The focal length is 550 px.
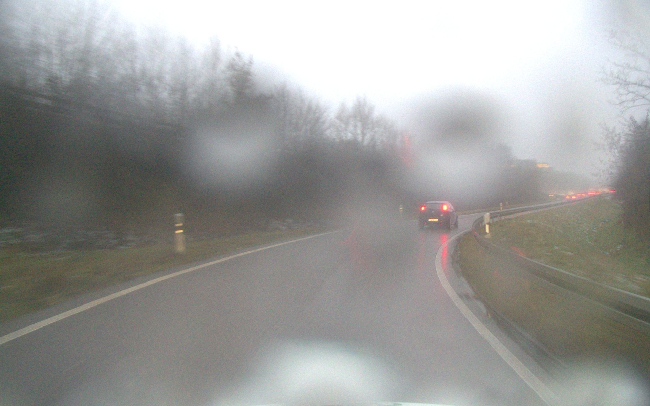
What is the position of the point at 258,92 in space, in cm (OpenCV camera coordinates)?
(-398, -565, 3033)

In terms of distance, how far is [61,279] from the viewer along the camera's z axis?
8.47 metres

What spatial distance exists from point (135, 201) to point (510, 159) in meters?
15.5

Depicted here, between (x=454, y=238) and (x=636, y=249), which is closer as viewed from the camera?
(x=454, y=238)

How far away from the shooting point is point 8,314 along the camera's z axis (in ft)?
20.7

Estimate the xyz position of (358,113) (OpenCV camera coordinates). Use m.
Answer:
(2.46, -7.33, 48.83)

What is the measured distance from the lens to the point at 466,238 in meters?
12.6

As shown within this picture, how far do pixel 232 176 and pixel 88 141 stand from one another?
30.1 ft

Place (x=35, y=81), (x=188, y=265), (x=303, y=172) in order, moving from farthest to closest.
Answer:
(x=303, y=172) > (x=35, y=81) > (x=188, y=265)

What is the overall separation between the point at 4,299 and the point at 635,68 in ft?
85.2

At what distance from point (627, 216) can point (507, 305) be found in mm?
28210

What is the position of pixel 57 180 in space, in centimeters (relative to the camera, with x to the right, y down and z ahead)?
(-967, -65, 1939)

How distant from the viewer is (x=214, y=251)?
13.8 meters

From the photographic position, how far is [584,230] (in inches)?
1524

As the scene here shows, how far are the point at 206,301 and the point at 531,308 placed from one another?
4401 millimetres

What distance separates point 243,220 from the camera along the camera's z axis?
2919 cm

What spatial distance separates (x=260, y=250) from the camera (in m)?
15.0

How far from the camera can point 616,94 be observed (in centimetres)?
2539

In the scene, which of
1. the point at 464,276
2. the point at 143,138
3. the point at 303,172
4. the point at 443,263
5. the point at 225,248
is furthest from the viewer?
the point at 303,172

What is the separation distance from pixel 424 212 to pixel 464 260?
1571 cm

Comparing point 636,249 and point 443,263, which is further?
point 636,249

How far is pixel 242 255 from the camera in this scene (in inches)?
530

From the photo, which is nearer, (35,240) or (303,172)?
(35,240)
